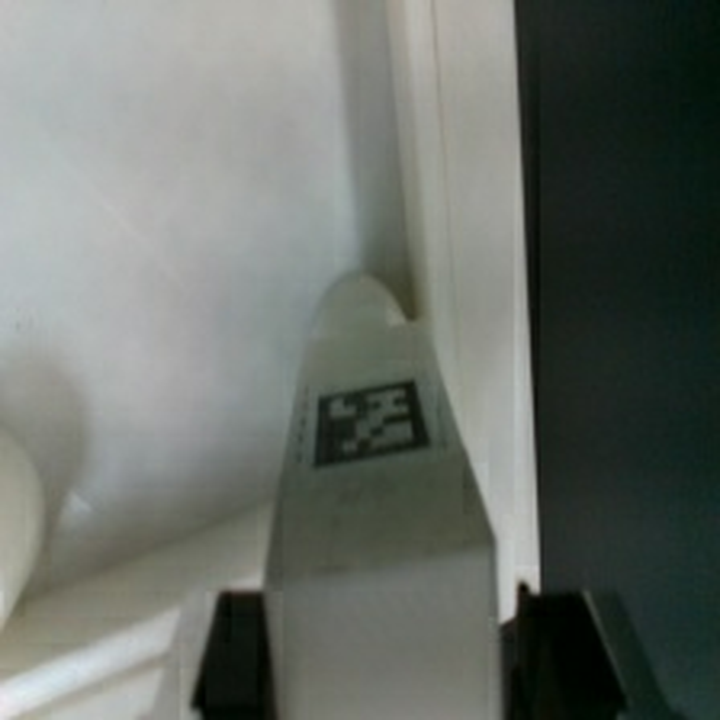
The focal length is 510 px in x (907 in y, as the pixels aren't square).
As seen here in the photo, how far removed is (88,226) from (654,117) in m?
0.172

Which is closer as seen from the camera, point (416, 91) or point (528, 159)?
point (416, 91)

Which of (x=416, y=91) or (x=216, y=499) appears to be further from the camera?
(x=216, y=499)

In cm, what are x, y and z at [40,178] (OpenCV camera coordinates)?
(-8.8, -2.7, 13.9)

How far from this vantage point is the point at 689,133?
0.165 metres

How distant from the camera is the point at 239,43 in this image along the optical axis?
14.1 cm

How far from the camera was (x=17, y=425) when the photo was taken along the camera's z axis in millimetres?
147

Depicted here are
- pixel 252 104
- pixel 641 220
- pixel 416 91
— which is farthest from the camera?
pixel 641 220

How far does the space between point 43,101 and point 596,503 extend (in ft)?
0.613

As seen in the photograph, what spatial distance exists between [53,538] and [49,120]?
0.069m

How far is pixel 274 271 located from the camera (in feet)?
0.496

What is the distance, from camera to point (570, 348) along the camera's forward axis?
0.170 m

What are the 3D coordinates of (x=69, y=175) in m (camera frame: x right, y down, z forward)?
(-0.081, -0.028, 0.140)

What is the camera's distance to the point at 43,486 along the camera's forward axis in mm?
150

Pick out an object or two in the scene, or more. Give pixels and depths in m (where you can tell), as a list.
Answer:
- leg (380, 483)
- panel (162, 258): 0.146 m

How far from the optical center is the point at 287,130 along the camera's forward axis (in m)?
0.146

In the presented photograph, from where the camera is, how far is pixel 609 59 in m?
0.157
